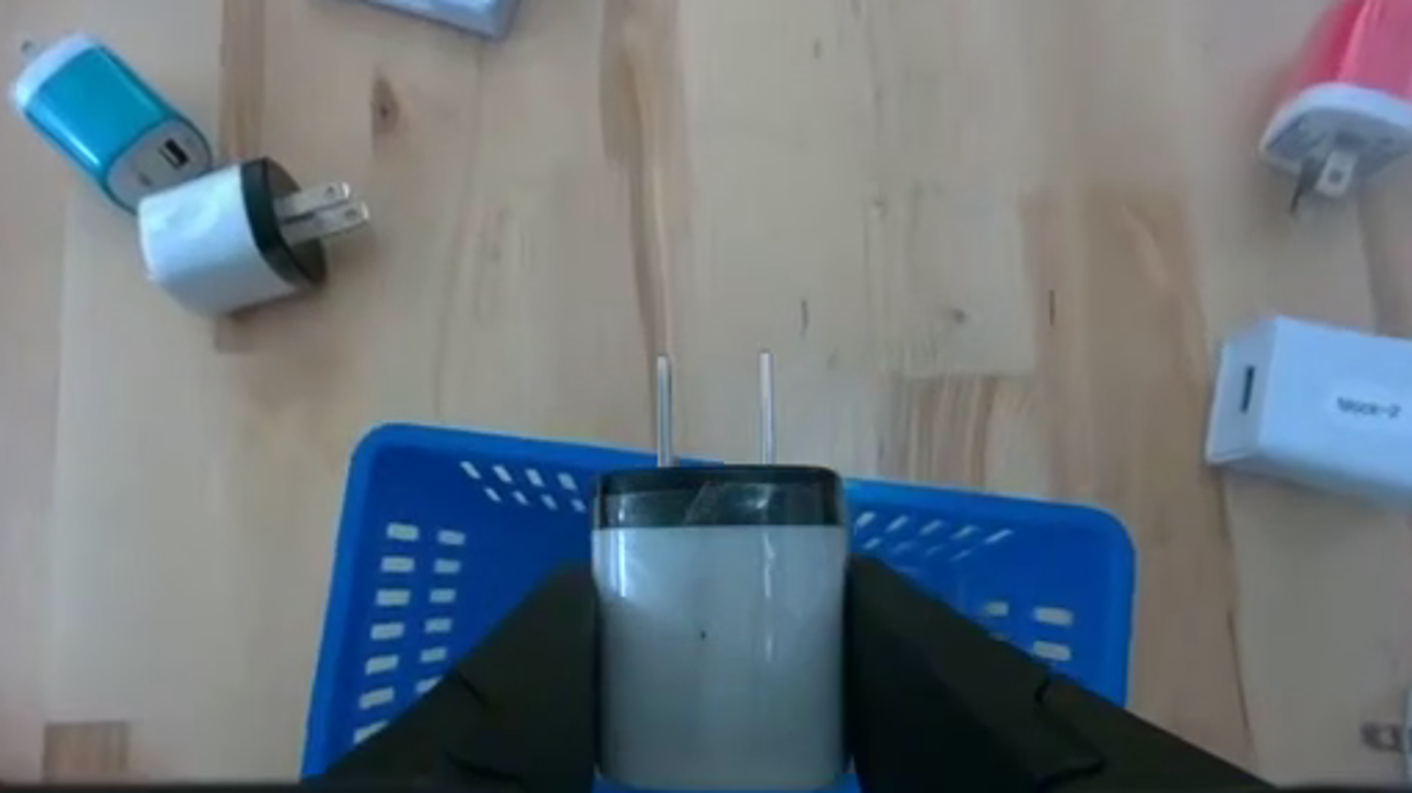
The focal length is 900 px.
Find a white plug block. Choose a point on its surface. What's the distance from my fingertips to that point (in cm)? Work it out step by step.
Where the fingertips would meet: at (726, 595), depth ≈ 11.0 cm
White plug block: at (1344, 404), depth ≈ 19.8 cm
Ahead = object depth − fingertip depth = 19.8 − 11.0 = 8.8 cm
Right of the fingertips ≈ 14.7 cm
Down from the fingertips ≈ -2.7 cm
Total distance = √(ahead² + right² + down²) = √(8.8² + 14.7² + (-2.7)²) = 17.3 cm
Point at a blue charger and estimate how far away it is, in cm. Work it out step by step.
Pixel: (87, 100)
Edge pixels: (75, 162), (147, 85)
Apparent size = √((147 − 75)² + (162 − 85)²) = 105 px
Physical size ≈ 2.6 cm
Distance = focal length × physical size / apparent size = 900 × 2.6 / 105 = 22.3 cm
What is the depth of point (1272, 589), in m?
0.216
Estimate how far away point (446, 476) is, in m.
0.190
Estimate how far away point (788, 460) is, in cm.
22.7
